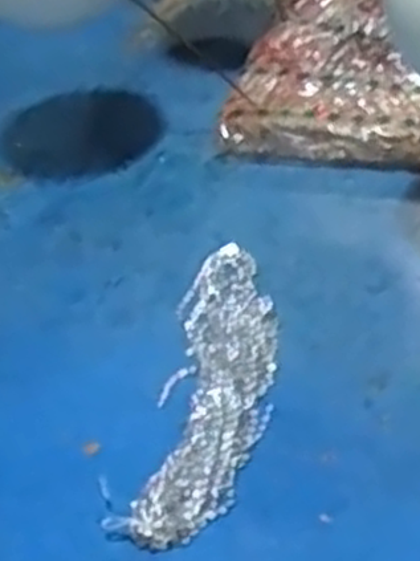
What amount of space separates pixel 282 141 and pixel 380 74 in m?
0.161

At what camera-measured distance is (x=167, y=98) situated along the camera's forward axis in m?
1.457

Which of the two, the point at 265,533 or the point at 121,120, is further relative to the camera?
the point at 121,120

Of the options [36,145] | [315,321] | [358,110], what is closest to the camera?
[315,321]

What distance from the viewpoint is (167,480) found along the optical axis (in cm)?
83.5

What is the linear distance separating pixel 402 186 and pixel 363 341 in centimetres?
27.8

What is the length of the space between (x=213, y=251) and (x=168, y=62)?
0.604m

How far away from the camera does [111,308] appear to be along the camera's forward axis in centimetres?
106.3

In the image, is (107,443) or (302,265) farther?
(302,265)

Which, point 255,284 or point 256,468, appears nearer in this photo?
point 256,468

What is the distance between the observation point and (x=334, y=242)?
109.4cm

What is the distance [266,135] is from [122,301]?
324 millimetres

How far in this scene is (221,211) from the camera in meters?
1.177

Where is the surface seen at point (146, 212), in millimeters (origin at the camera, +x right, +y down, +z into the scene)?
(-77, -81, 1177)

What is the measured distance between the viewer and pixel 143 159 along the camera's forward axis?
1.299 metres

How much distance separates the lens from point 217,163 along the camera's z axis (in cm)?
128.8

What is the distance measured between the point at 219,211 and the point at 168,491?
44.2cm

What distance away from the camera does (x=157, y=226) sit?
3.822 feet

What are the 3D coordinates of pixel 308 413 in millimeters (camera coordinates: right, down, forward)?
(91, 123, 902)

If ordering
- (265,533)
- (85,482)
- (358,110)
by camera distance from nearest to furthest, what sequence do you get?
(265,533)
(85,482)
(358,110)

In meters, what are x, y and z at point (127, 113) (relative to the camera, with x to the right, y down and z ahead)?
(-0.118, -0.239, 1.404)

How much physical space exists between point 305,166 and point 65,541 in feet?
1.973

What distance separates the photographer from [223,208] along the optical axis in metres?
1.180
